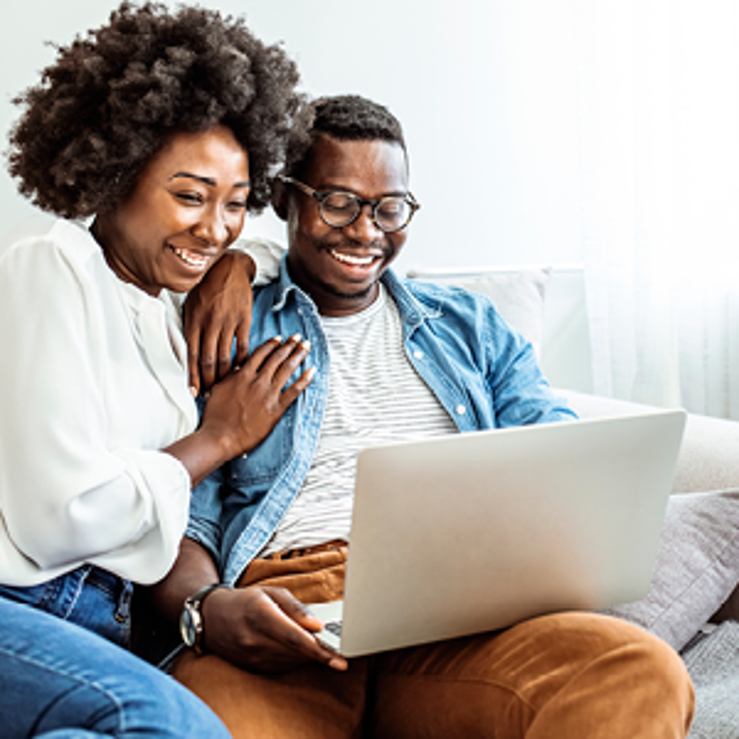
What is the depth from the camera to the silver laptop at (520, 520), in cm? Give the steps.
Edges: (307, 607), (658, 548)
Actual span across the line of sight ~ 32.8 cm
Span in the image = sqrt((658 - 307)**2 + (607 - 548)**2) = 356 px
Focal length ~ 1010 px
Distance = focal length * actual span / span in the image = 1010 * 32.8 / 356 = 93.1 cm
